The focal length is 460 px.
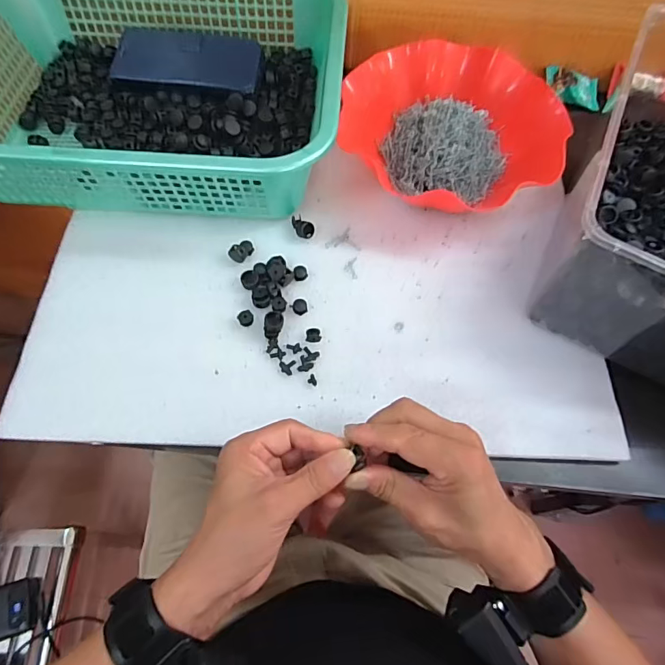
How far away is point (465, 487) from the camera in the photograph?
0.963 ft

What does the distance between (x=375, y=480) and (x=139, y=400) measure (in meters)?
0.211

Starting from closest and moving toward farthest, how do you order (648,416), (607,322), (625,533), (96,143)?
(607,322) < (648,416) < (96,143) < (625,533)

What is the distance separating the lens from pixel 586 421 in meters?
0.393

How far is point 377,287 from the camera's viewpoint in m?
0.446

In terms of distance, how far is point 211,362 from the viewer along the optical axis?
40.9cm

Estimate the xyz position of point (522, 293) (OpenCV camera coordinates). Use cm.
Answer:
(18.3, -3.8, 44.7)

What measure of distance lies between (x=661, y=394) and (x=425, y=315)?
0.225m

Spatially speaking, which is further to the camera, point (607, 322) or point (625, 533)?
point (625, 533)

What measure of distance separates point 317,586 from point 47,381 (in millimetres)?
331

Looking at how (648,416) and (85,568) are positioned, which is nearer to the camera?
(648,416)

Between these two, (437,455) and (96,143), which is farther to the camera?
(96,143)

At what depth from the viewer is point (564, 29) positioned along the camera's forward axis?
0.566 metres

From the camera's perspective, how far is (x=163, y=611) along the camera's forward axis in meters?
0.281

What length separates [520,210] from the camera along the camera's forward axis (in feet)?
1.610

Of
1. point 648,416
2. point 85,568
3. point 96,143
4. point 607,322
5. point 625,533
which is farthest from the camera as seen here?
point 625,533

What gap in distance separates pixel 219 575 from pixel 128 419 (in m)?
0.166

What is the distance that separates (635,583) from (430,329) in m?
1.066

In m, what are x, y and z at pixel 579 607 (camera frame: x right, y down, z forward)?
(0.168, 0.187, 0.315)

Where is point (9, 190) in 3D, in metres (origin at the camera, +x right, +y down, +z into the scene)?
(-0.307, -0.135, 0.442)

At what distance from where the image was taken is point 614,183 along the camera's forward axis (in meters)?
0.445

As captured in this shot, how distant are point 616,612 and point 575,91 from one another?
1127 mm

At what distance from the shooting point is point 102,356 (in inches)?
15.95
